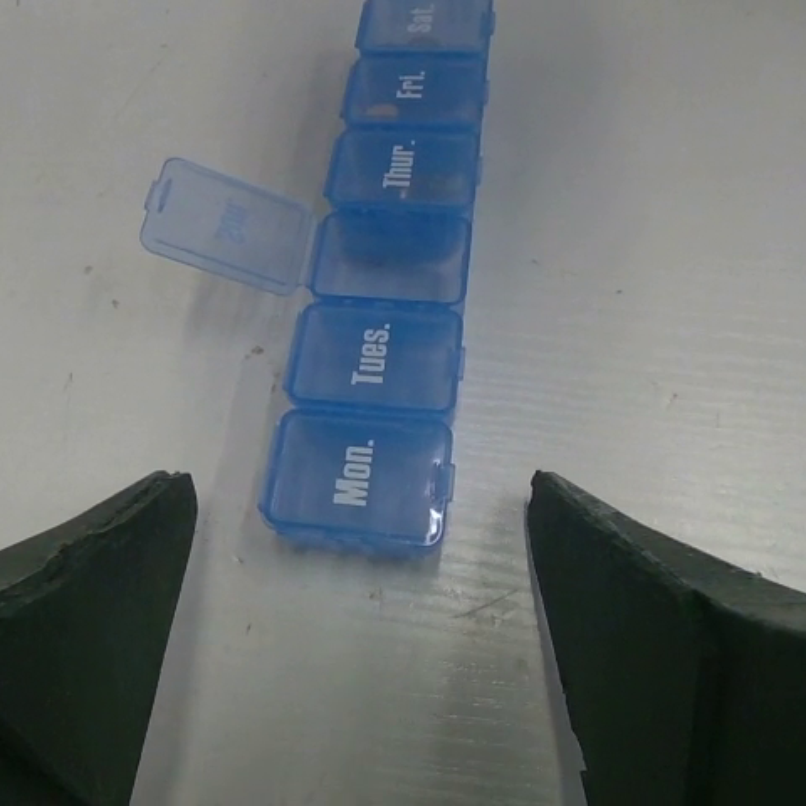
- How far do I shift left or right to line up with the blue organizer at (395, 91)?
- Right 9 mm.
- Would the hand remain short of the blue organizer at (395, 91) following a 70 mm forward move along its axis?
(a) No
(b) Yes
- b
